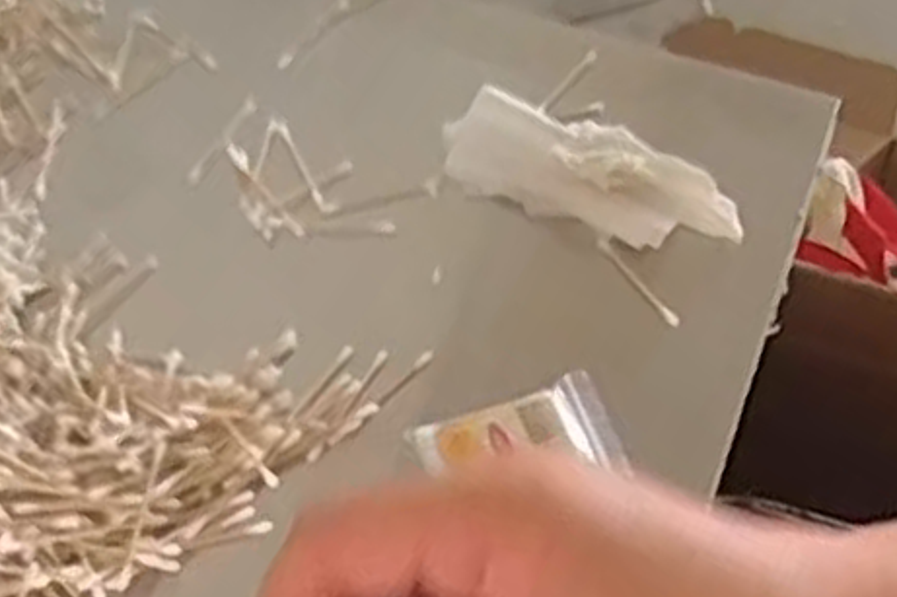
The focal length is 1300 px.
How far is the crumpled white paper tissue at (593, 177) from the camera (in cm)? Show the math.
Edges: (442, 131), (744, 232)
Physical span ≈ 18.6 cm
Span in pixels = √((744 - 442)² + (232 - 131)²) = 318 px
Distance from the camera = focal length · physical span / span in pixels = 1300 · 18.6 / 318 = 76.0 cm
